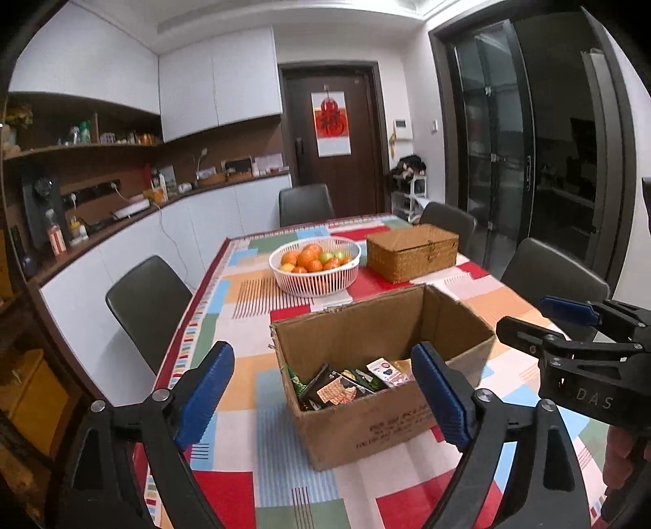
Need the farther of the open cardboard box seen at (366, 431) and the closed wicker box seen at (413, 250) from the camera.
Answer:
closed wicker box
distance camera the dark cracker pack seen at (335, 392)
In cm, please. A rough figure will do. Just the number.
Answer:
31
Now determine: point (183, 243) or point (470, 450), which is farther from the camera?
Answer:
point (183, 243)
